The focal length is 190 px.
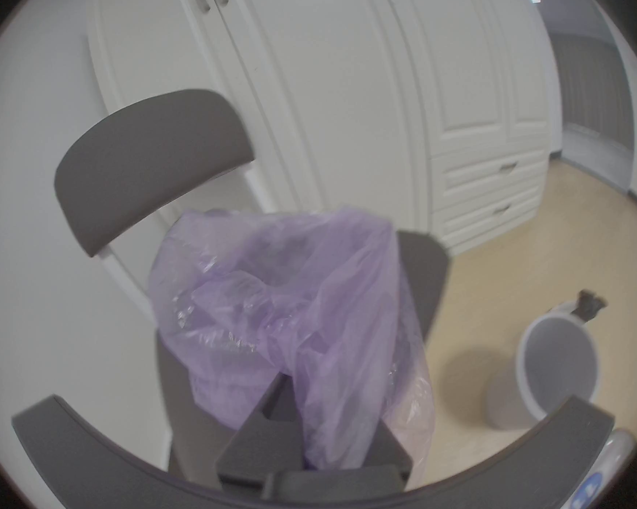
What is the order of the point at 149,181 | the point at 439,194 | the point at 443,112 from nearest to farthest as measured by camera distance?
1. the point at 149,181
2. the point at 443,112
3. the point at 439,194

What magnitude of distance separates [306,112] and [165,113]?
0.298 m

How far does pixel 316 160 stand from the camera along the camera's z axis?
44.3 cm

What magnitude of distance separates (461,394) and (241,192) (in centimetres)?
77.6

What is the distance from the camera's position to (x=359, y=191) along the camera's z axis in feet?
1.656

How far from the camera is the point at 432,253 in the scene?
217 mm

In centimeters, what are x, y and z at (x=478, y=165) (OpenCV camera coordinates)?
(53.8, -29.6, 48.1)

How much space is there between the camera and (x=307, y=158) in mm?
438

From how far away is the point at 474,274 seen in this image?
0.617 m

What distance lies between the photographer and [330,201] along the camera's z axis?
511mm

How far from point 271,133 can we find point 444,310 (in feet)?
2.454

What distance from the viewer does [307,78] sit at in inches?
12.89

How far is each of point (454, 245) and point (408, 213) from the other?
0.315 metres

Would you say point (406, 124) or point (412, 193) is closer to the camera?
point (406, 124)

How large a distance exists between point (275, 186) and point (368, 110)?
30.5cm

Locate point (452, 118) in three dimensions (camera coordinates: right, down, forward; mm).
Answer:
(389, -389, 397)

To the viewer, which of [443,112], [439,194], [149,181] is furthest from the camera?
[439,194]

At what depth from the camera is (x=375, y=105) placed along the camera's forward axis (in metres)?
0.376

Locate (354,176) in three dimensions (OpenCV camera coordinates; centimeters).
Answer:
(9.8, -20.8, 47.9)

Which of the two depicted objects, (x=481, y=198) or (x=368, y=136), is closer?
(x=368, y=136)

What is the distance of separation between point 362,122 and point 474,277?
26.77 inches

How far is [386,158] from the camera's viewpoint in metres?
0.459

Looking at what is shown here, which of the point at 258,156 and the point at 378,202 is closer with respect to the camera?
the point at 258,156
